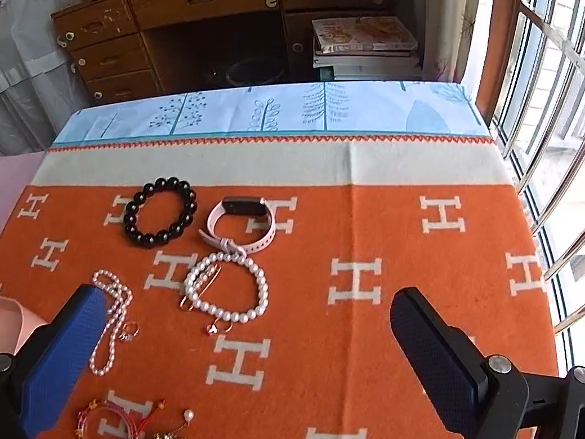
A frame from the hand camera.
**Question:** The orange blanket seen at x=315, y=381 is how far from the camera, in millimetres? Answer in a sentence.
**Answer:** The distance between the lens and the orange blanket seen at x=315, y=381 is 239 mm.

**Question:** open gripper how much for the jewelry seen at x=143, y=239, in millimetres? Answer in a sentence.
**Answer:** A gripper closing on the jewelry seen at x=143, y=239 needs an opening of about 91 mm.

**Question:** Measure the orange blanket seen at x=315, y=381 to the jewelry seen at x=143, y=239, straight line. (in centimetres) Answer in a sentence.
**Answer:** The real-world distance between the orange blanket seen at x=315, y=381 and the jewelry seen at x=143, y=239 is approximately 22.0 cm.

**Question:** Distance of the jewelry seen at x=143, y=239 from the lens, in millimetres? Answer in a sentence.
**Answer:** The jewelry seen at x=143, y=239 appears at a camera distance of 348 mm.

